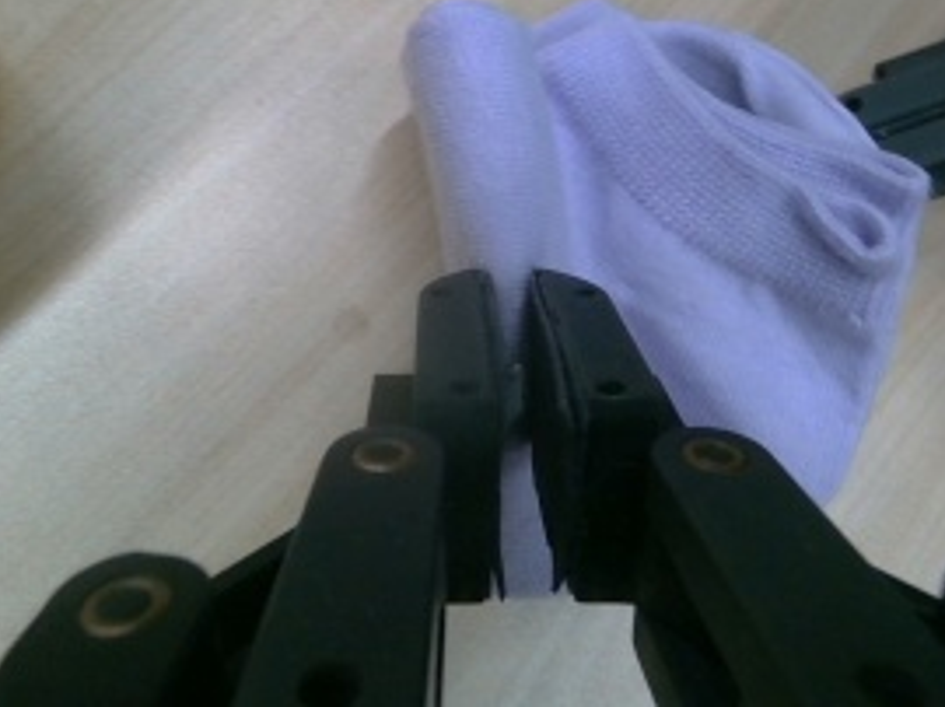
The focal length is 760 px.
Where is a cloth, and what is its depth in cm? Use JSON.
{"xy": [659, 166], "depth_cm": 11.8}
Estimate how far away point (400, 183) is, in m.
0.14
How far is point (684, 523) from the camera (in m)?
0.06
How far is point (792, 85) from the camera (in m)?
0.12
